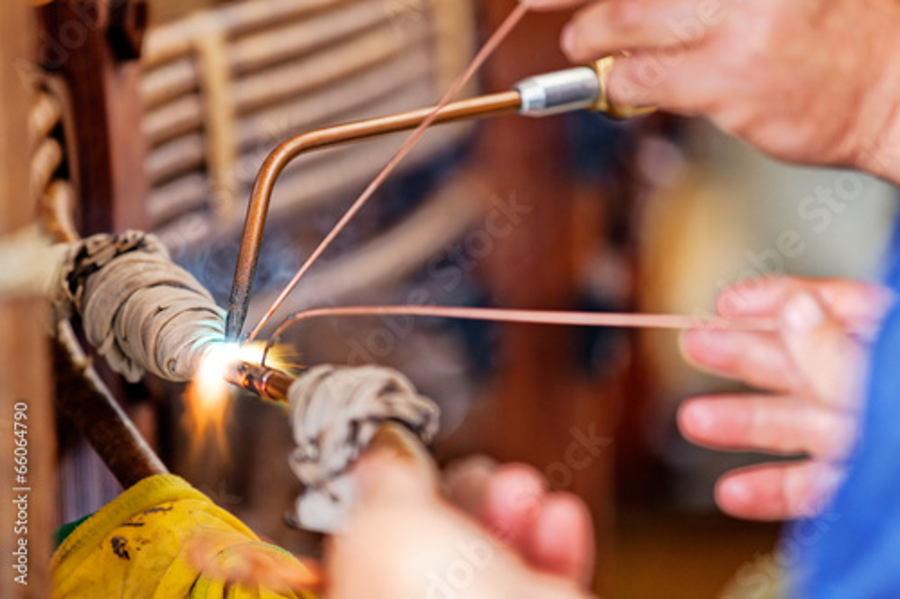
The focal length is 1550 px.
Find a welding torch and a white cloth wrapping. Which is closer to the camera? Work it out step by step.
Welding torch: at (470, 108), depth ≈ 66.9 cm
White cloth wrapping: at (346, 432), depth ≈ 55.8 cm
Depths: 55.8 < 66.9
Closer to the camera: white cloth wrapping
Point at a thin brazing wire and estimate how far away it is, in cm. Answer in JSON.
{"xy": [531, 317], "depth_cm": 75.7}
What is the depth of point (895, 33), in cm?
73.2
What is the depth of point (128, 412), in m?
0.660
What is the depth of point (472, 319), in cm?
75.0
